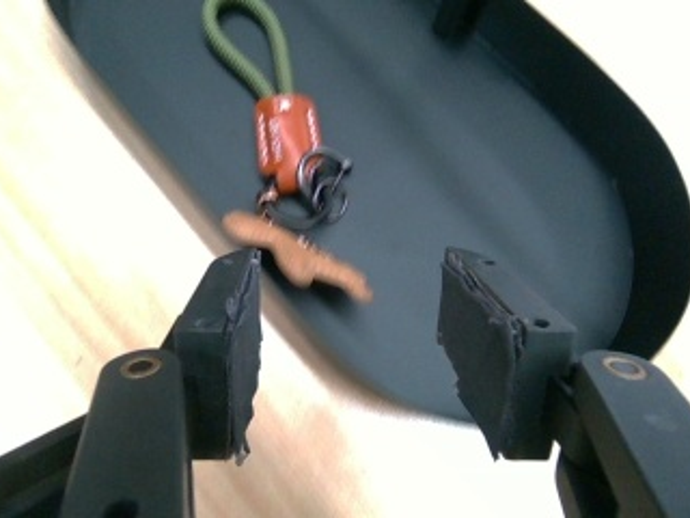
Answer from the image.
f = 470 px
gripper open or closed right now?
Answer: open, jaws apart
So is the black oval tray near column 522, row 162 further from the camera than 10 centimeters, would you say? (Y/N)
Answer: Y
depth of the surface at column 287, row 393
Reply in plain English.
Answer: The distance from the camera to the surface at column 287, row 393 comes out to 16.9 centimeters.
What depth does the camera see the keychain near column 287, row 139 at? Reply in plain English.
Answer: Along the camera's viewing axis, the keychain near column 287, row 139 is 19.1 centimeters out.
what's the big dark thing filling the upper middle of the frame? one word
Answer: tray
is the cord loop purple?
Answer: no, it's green
